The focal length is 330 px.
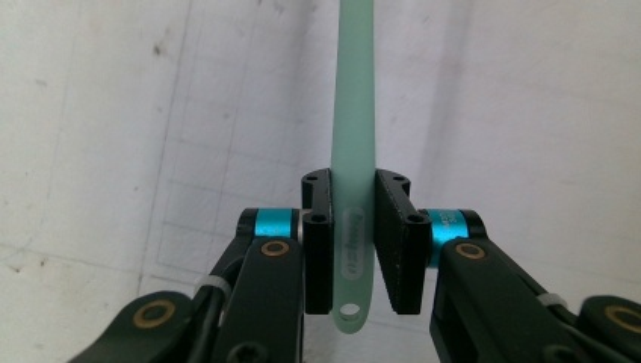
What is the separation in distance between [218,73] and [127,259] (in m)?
0.098

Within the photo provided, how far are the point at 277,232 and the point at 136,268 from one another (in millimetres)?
116

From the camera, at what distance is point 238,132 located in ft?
0.499

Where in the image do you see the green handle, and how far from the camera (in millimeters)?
(353, 114), 88 millimeters

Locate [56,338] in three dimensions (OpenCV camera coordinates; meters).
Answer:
(-0.128, 0.076, 0.158)

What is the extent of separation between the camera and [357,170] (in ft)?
0.296

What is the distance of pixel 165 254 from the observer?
15.5cm

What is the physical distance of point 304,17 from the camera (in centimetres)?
14.9

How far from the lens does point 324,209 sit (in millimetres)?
77

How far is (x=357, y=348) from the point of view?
15.6 centimetres

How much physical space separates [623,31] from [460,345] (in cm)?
17.0

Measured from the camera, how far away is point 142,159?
6.03 inches

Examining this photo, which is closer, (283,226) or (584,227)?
(283,226)

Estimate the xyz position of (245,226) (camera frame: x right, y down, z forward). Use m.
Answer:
(-0.018, 0.010, 0.077)

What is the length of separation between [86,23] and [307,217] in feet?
0.502

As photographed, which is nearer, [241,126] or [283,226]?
[283,226]

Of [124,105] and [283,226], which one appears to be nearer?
[283,226]

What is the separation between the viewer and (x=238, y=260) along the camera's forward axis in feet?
0.230
